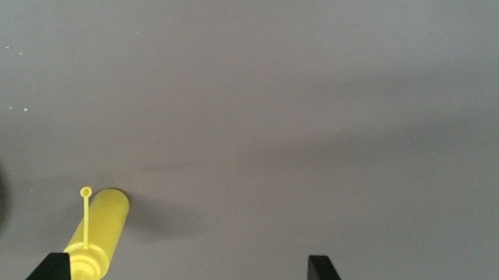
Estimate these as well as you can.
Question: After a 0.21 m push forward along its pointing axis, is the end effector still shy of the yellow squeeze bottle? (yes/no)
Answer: Yes.

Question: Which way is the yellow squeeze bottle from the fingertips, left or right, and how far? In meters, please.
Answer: Left: 0.108 m.

